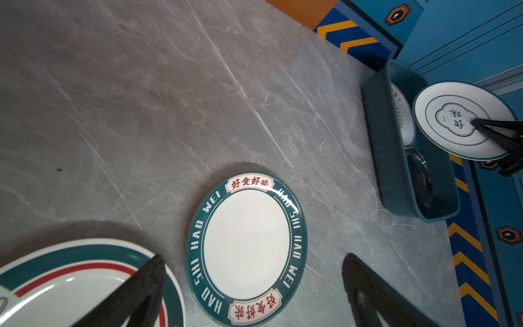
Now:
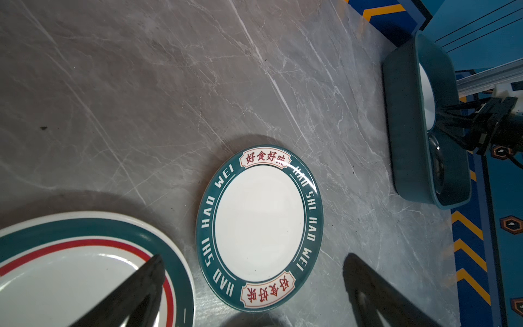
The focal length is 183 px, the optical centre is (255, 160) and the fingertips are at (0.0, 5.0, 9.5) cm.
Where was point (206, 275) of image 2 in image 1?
[195, 293]
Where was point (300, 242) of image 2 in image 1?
[286, 260]
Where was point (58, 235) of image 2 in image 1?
[67, 260]
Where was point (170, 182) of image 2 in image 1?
[163, 209]
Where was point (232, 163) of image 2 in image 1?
[219, 189]
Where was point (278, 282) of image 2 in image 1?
[265, 299]
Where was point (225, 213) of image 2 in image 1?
[214, 235]
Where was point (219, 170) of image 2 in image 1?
[207, 196]
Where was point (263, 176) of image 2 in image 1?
[249, 199]
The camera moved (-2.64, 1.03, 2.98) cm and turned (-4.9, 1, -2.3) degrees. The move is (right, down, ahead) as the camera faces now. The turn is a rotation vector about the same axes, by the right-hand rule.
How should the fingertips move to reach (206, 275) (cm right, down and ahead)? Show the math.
In image 1: (195, 293)
Lens distortion: small
Corrected for the turn = (195, 293) rotated by (4.9, -1, 2.3) degrees = (190, 269)
Disparity in x = 190 - 206 = -16 px
Pixels from centre = 190 - 255 = -65 px
Depth = (focal length * move right - pixels from centre * move ahead) / disparity = (183 * (-2.64) - (-65) * 2.98) / (-16) = (-483.12 - (-193.7)) / (-16) = -289.42 / (-16) = 18.1 cm
Right of the camera ≈ -4.8 cm
Down from the camera ≈ 10.6 cm
From the fingertips = (right, down, depth) - fingertips = (-4.8, 10.6, 18.1) - (0.0, 5.0, 9.5) = (-4.8, 5.6, 8.6) cm
Between the fingers? no
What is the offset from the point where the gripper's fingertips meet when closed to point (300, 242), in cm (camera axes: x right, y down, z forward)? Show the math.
In image 1: (286, 260)
Lens distortion: small
Corrected for the turn = (286, 260) rotated by (4.9, -1, 2.3) degrees = (278, 241)
Disparity in x = 278 - 300 = -22 px
Pixels from centre = 278 - 255 = 23 px
Depth = (focal length * move right - pixels from centre * move ahead) / disparity = (183 * (-2.64) - 23 * 2.98) / (-22) = (-483.12 - 68.54) / (-22) = -551.66 / (-22) = 25.1 cm
Right of the camera ≈ 6.1 cm
Down from the camera ≈ 10.5 cm
From the fingertips = (right, down, depth) - fingertips = (6.1, 10.5, 25.1) - (0.0, 5.0, 9.5) = (6.1, 5.5, 15.6) cm
Between the fingers? no
